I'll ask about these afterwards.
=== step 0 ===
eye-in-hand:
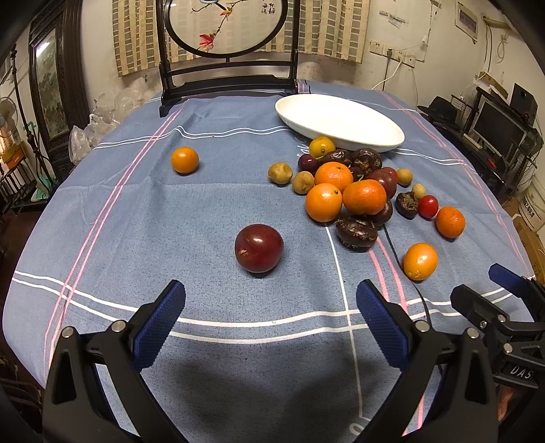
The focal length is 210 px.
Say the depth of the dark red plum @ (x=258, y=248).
15.5 cm
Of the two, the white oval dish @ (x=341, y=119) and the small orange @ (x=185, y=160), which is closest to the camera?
the small orange
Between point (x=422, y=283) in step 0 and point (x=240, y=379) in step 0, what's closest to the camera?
point (x=240, y=379) in step 0
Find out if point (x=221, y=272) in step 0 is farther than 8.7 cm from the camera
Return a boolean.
true
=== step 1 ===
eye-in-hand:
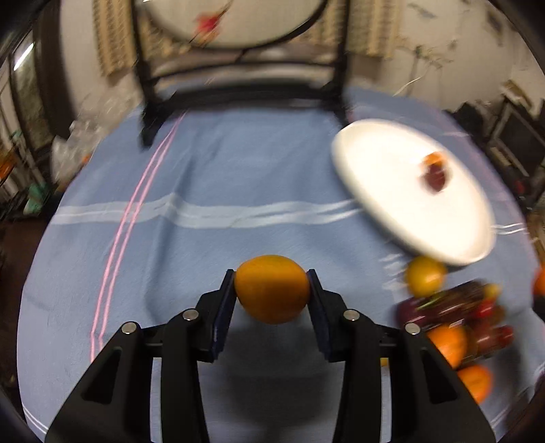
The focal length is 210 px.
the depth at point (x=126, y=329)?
6.1 cm
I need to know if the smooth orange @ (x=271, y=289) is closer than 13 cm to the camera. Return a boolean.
true
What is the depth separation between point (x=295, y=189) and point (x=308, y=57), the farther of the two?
52.8 cm
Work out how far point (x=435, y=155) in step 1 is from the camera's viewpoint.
23.5 cm
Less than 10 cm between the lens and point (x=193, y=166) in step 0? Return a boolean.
false
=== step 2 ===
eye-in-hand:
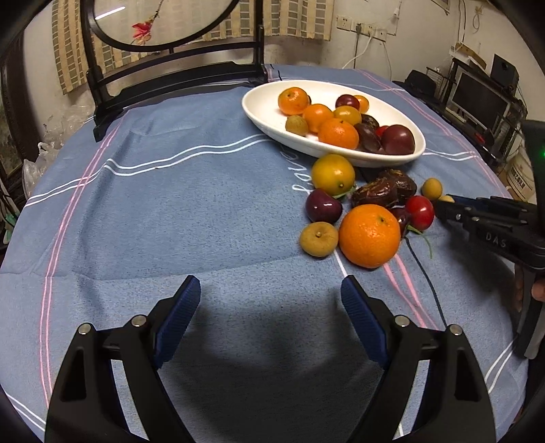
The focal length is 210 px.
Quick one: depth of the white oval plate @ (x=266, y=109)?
26.9 cm
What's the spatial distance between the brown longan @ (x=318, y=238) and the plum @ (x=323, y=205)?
2.9 cm
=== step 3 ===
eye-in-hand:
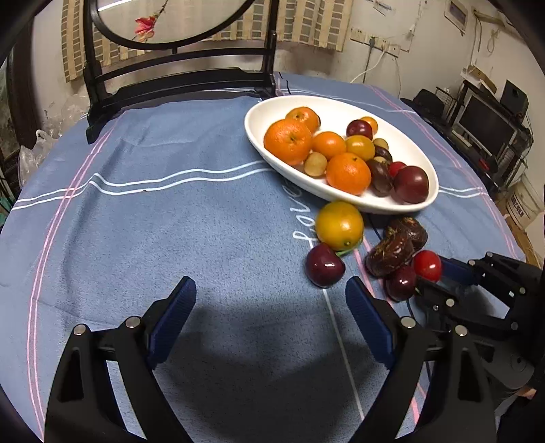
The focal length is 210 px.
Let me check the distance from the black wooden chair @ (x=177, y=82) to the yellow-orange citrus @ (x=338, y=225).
37.0 cm
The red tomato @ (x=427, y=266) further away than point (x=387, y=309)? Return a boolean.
true
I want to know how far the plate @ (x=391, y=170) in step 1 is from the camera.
24.8 cm
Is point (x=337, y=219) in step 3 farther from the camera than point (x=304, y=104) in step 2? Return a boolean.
false
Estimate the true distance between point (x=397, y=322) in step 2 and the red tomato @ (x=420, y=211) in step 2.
12.3 cm
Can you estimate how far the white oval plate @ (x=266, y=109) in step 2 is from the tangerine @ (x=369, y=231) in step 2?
23.5 cm
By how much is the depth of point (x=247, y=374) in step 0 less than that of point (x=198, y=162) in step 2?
9.1 cm
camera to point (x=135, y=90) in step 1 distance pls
79.0 cm
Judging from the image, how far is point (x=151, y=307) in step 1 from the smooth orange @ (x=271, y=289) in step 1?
11.0 cm
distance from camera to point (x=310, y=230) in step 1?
19.4 cm
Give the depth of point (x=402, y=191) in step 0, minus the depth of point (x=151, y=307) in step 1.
11.7 cm
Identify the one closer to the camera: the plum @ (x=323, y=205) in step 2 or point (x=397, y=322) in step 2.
point (x=397, y=322) in step 2
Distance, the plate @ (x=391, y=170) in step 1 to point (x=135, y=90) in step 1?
124.2 cm
